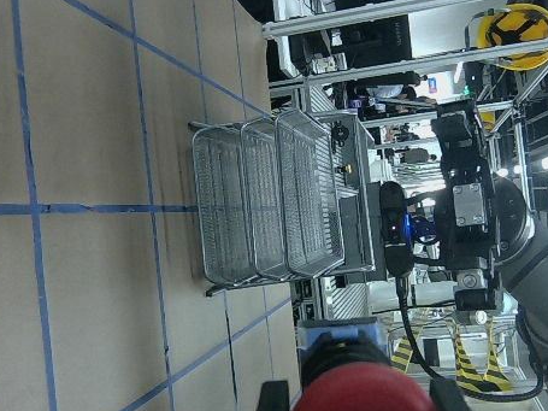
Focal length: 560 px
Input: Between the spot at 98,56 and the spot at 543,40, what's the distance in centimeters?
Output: Approx. 164.6 cm
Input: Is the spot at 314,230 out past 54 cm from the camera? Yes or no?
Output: Yes
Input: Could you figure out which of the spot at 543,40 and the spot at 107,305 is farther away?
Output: The spot at 543,40
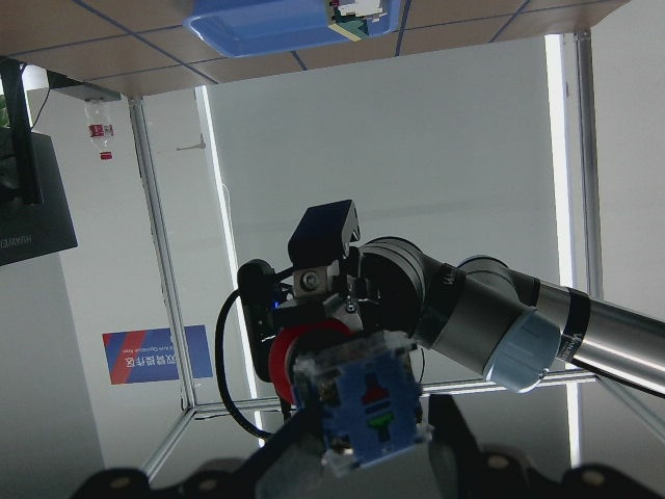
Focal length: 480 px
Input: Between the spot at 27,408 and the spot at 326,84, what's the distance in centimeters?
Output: Approx. 249.7 cm
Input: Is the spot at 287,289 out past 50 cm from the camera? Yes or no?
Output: No
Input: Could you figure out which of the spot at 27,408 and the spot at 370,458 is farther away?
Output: The spot at 27,408
